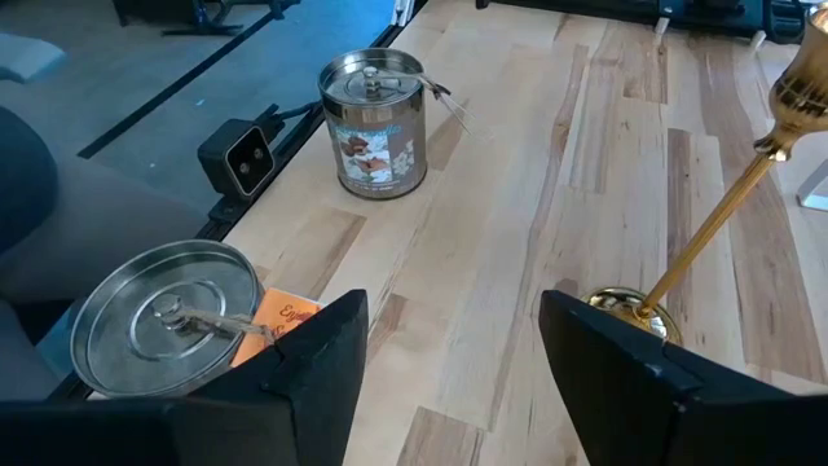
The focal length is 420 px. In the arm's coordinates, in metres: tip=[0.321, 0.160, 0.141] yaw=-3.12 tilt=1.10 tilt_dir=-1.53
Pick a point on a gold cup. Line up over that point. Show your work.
Gold cup: at (797, 97)
Where the gripper would land: (455, 461)
Error right in the image ≈ 0.107 m
Error up in the image ≈ 0.058 m
Image right, in the arm's axes = (cos(yaw), sin(yaw)) = (cos(-3.12), sin(-3.12)) = (-1.000, -0.022)
Image up, in the arm's axes = (-sin(yaw), cos(yaw)) = (0.022, -1.000)
Move = error right * image right + error up * image up = 0.107 * (-1.000, -0.022) + 0.058 * (0.022, -1.000) = (-0.106, -0.060) m
Goal = tip + move = (0.321, 0.160) + (-0.106, -0.060) = (0.215, 0.100) m
Length of the move = sqrt((-0.106)^2 + (-0.060)^2) = 0.122 m
Lined up before the move (within 0.02 m)? 0.122 >= 0.02, so no
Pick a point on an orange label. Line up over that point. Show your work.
Orange label: at (286, 310)
Where the gripper would land: (455, 461)
Error right in the image ≈ -0.072 m
Error up in the image ≈ 0.037 m
Image right, in the arm's axes = (cos(yaw), sin(yaw)) = (cos(-3.12), sin(-3.12)) = (-1.000, -0.022)
Image up, in the arm's axes = (-sin(yaw), cos(yaw)) = (0.022, -1.000)
Move = error right * image right + error up * image up = -0.072 * (-1.000, -0.022) + 0.037 * (0.022, -1.000) = (0.073, -0.035) m
Goal = tip + move = (0.321, 0.160) + (0.073, -0.035) = (0.394, 0.125) m
Length of the move = sqrt(0.073^2 + (-0.035)^2) = 0.081 m
Lined up before the move (within 0.02 m)? 0.081 >= 0.02, so no
